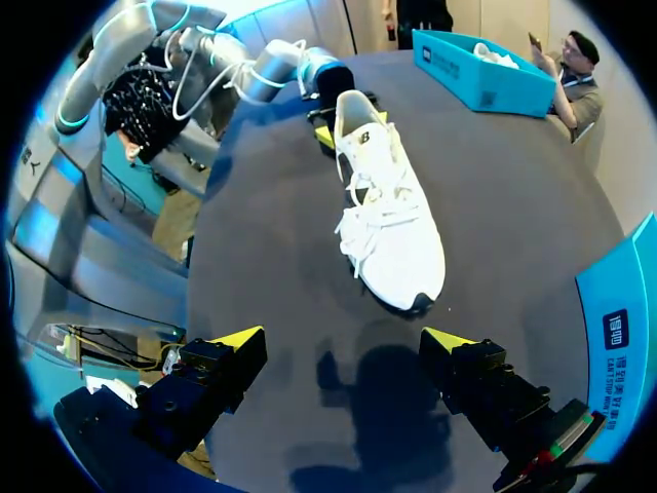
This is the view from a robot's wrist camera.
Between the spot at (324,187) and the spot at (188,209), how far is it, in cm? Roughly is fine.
193
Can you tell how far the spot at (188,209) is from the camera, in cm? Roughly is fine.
161
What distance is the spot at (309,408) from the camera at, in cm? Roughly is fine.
21
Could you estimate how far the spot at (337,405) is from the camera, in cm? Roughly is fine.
21
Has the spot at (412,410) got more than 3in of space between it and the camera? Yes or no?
yes
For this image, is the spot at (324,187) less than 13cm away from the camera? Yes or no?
no
